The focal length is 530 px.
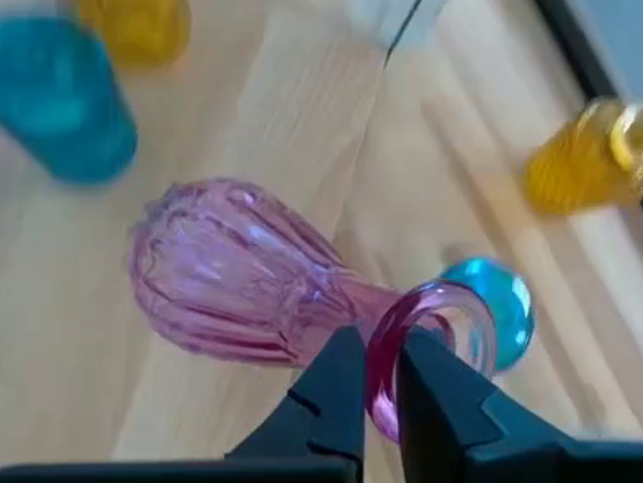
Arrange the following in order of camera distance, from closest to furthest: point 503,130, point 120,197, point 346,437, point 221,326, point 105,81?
point 346,437 → point 221,326 → point 105,81 → point 120,197 → point 503,130

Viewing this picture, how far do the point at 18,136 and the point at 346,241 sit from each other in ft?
0.724

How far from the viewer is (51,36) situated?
24.0cm

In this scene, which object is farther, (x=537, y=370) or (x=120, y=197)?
(x=537, y=370)

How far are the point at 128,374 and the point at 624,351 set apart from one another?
0.371 metres

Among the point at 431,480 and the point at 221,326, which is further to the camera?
the point at 221,326

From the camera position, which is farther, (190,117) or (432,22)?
(432,22)

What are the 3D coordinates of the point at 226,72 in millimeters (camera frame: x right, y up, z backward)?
(-63, 111, -358)

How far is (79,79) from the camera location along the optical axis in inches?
9.70

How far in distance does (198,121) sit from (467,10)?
0.257m

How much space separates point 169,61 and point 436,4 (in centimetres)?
20.0

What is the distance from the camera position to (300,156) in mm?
356

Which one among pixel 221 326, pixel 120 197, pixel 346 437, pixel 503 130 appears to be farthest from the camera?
pixel 503 130

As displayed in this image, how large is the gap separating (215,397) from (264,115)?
7.19 inches

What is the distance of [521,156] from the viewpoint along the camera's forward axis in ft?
1.432

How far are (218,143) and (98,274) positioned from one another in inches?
4.33

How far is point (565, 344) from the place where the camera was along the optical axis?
0.411m

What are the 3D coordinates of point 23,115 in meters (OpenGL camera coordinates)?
(-0.135, 0.057, -0.243)

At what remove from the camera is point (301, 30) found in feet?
1.226

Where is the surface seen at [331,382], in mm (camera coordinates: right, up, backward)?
(1, -21, -77)

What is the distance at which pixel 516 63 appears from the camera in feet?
1.488

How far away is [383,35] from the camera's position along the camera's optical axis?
15.15 inches

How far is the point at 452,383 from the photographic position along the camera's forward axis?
0.251 ft
